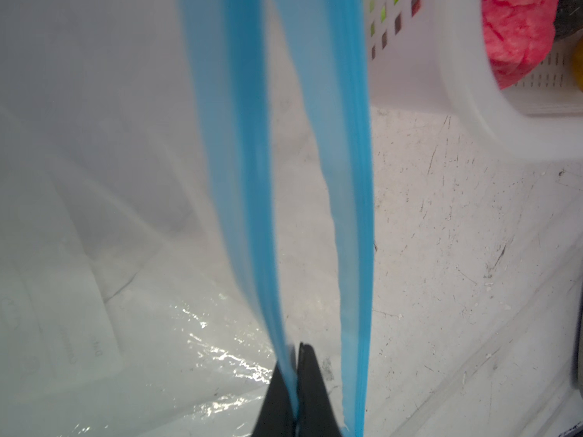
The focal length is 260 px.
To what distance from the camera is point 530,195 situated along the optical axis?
0.233 metres

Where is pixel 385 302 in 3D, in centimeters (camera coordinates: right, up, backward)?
(7.3, -6.1, -20.0)

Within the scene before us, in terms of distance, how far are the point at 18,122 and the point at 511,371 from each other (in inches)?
16.43

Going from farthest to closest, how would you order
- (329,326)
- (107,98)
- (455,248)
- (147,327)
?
(455,248) > (329,326) > (147,327) > (107,98)

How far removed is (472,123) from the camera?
71mm

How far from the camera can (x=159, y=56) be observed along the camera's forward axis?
13.3 cm

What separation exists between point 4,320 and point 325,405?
0.526ft

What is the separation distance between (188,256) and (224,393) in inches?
3.47

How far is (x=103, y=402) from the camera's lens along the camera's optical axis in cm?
14.9

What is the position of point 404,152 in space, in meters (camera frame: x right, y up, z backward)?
(0.082, 0.045, -0.185)

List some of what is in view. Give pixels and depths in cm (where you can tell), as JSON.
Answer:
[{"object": "zipper", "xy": [247, 144]}, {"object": "zip-top bag", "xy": [53, 233], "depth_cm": 13.1}, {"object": "basket", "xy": [467, 116], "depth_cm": 7.0}, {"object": "pink ball", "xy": [515, 31], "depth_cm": 11.6}]

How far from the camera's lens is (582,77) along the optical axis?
0.667ft

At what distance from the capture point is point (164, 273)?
0.149 meters

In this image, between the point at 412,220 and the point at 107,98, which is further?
the point at 412,220

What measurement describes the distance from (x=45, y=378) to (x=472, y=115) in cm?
21.6

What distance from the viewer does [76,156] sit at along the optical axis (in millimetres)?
129

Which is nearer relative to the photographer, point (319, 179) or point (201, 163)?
point (201, 163)

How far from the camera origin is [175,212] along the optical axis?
146 mm
